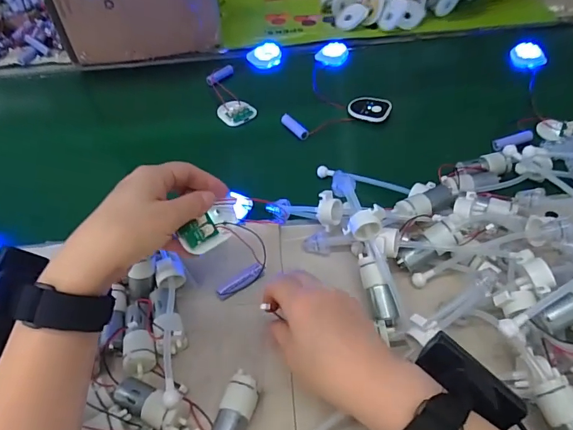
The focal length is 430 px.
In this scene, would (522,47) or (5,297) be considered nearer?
(5,297)

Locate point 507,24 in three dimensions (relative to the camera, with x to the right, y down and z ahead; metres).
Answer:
(0.399, -0.345, 0.775)

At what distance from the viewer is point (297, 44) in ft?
2.497

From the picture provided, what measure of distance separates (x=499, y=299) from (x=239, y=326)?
0.749 feet

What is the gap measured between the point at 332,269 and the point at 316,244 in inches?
1.19

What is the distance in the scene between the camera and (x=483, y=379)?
0.284 m

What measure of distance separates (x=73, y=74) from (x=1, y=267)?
2.017ft

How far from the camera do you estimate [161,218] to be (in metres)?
0.290

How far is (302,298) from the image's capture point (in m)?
0.307

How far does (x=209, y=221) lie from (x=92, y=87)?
23.96 inches

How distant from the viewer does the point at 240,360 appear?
1.244ft

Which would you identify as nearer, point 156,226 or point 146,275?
point 156,226

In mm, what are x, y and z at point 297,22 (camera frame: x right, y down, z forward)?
(20, -371, 827)

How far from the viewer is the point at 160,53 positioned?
0.750 meters

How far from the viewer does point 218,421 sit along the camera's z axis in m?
0.325

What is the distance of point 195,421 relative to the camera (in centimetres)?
34.4

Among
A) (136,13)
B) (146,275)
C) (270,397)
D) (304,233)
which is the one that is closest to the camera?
(270,397)

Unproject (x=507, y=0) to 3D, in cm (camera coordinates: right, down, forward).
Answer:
(43.6, -42.3, 84.6)

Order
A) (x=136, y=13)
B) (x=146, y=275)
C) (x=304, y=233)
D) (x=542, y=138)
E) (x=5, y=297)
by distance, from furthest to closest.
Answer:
1. (x=136, y=13)
2. (x=542, y=138)
3. (x=304, y=233)
4. (x=146, y=275)
5. (x=5, y=297)

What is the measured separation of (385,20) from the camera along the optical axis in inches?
30.39

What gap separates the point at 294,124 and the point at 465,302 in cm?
34.1

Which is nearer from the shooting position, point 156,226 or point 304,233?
point 156,226

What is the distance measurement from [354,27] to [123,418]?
2.353ft
